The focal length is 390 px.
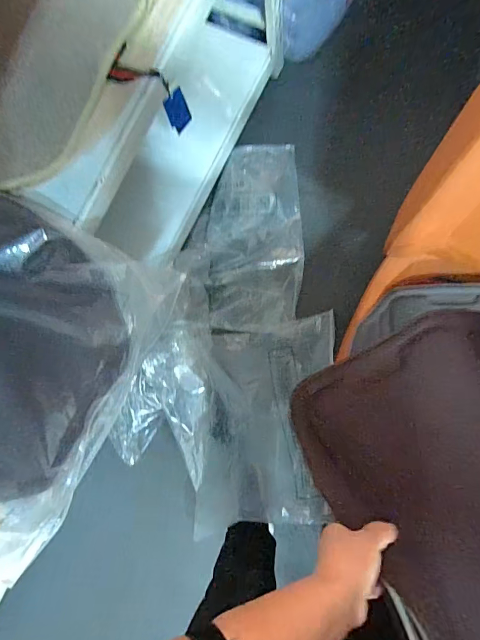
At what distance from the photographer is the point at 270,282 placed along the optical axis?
3.588 feet

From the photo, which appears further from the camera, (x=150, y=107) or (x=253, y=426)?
(x=253, y=426)

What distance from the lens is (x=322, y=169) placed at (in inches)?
44.20

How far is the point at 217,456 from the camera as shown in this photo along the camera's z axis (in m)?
1.083

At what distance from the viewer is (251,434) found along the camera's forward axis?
1053mm

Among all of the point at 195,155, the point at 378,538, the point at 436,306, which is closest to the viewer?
the point at 378,538

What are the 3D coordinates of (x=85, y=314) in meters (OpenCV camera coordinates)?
(-0.246, -0.008, 0.616)

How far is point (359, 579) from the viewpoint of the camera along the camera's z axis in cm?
32.9

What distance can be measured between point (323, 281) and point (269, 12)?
0.685 metres

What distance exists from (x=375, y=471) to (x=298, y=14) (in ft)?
3.711

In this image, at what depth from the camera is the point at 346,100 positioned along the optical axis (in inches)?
42.48

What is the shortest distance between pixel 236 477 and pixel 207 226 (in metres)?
0.700

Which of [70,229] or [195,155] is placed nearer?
[70,229]

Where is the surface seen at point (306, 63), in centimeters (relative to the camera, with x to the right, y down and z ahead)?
(18.9, -72.8, 109.9)

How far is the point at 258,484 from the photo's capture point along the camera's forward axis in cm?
102.9

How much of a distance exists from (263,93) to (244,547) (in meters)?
1.218

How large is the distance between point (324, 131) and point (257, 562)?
1.135 metres

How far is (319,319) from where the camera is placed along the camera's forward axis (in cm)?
105.2

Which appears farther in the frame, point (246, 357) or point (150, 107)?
point (246, 357)

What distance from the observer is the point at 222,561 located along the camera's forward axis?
841mm

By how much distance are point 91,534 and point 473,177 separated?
1248 millimetres

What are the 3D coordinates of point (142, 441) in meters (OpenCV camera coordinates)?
(-0.280, 0.350, 1.114)

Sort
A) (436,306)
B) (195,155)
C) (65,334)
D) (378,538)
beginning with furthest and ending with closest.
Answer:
(195,155) → (436,306) → (65,334) → (378,538)
